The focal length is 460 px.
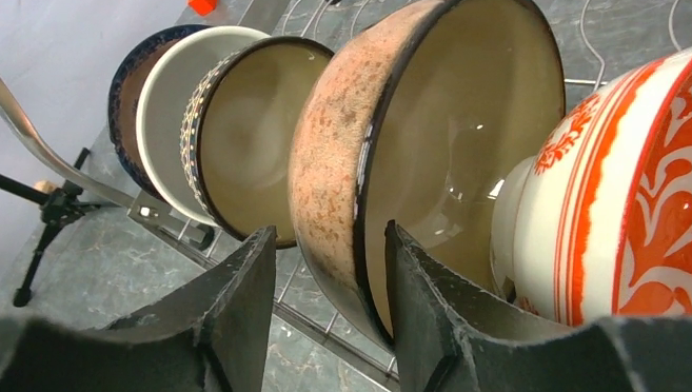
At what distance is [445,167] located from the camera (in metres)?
0.190

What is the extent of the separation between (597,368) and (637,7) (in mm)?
301

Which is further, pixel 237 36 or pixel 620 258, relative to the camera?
pixel 237 36

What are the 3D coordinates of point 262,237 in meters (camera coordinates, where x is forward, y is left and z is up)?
(0.128, 0.024, -0.012)

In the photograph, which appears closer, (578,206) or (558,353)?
(558,353)

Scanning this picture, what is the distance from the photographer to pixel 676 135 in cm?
15.5

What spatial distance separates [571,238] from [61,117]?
70.2 centimetres

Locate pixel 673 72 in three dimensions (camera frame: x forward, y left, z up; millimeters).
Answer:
(102, -73, 28)

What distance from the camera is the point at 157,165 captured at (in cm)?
24.0

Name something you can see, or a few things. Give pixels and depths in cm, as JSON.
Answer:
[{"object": "brown-gold bowl", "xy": [343, 129], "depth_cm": 11.7}, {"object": "red-patterned bowl", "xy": [670, 182], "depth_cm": 16.5}]

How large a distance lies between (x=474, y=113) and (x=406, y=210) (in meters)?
0.048

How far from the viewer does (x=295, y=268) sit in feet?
1.049

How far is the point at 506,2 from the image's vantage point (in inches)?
5.89

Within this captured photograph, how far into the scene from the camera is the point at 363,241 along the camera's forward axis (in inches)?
4.57

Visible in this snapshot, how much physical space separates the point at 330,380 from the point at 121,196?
190 millimetres

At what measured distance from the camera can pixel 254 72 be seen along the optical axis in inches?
9.09

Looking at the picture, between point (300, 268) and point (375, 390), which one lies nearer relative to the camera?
point (375, 390)

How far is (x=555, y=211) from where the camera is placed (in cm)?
11.2
